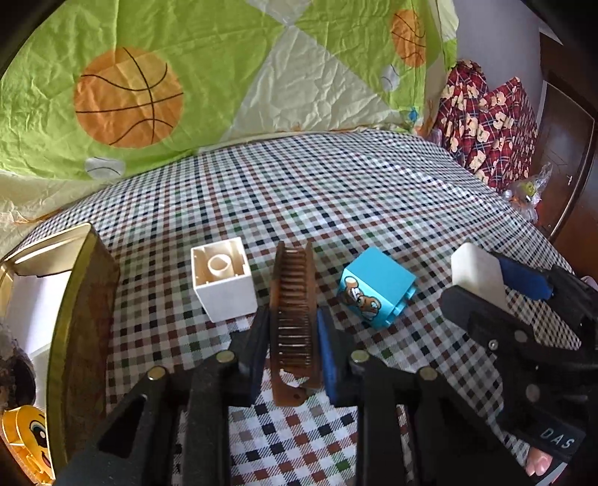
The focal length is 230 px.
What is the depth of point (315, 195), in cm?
23.9
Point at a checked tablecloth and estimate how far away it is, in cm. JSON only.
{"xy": [337, 194], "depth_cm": 24.2}
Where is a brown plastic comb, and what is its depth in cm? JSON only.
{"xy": [292, 318], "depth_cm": 11.8}
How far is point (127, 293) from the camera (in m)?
0.148
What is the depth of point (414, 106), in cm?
40.7
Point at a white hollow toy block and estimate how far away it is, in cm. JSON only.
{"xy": [224, 279], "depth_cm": 11.8}
